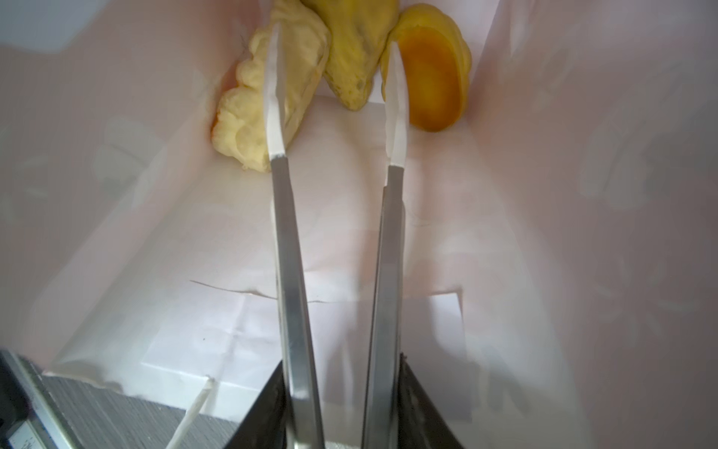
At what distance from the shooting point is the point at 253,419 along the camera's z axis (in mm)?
67

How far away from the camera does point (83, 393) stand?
0.229 metres

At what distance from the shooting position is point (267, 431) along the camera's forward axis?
68 millimetres

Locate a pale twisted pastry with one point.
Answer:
(252, 101)

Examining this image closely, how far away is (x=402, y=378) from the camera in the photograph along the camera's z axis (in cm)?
7.5

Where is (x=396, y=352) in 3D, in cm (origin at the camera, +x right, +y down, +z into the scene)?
(1.7, 3.8, 8.2)

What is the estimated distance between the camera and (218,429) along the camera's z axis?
0.217m

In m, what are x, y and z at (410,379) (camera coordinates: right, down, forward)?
(0.020, 0.042, 0.073)

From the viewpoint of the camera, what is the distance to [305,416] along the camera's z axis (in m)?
0.075

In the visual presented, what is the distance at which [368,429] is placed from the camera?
7.3cm

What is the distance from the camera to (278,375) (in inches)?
3.30
